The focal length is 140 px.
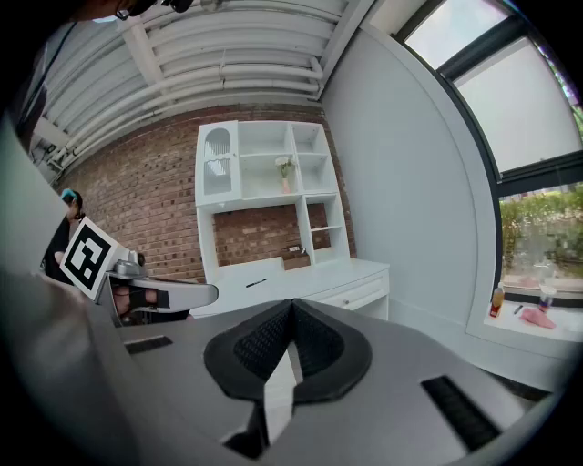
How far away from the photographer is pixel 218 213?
1.088m

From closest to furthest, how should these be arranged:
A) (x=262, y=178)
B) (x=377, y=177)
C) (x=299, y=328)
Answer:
(x=299, y=328) < (x=377, y=177) < (x=262, y=178)

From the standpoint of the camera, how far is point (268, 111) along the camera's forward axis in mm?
1268

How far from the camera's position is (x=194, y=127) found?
107.2cm

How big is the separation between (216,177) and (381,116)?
1263 mm

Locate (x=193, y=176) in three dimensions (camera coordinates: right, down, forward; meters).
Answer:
(-0.919, -0.517, 1.056)

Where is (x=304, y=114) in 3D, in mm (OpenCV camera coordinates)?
(137, -1431, 1367)

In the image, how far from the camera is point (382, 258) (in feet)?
3.373

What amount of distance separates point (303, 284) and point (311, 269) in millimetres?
230

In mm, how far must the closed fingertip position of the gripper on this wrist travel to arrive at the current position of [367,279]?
652

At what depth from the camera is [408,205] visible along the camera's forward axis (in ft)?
2.415

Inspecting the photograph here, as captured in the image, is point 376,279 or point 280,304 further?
point 376,279

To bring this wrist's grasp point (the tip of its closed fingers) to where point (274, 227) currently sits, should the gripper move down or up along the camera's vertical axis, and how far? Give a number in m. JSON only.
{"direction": "up", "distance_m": 0.088}

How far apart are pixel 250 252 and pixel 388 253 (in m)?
1.122

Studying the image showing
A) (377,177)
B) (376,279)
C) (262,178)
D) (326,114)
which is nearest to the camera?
(376,279)

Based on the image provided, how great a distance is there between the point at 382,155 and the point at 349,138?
0.458m

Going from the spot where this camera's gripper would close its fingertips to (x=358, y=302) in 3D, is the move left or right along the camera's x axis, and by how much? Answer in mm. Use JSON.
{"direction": "right", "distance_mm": 323}

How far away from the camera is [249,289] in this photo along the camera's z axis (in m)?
0.660

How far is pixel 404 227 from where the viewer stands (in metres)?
0.787

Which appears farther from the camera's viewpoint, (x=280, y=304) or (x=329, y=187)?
(x=329, y=187)

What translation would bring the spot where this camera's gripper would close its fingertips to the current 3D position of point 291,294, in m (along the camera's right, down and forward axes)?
(0.001, 0.213, 0.451)

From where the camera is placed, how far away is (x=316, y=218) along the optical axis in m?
1.261

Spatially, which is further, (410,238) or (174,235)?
(174,235)

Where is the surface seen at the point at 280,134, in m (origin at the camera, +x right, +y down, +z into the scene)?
(-0.118, -0.874, 1.075)

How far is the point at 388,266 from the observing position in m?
0.646

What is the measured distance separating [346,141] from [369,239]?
0.994 meters

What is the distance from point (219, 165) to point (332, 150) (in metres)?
1.197
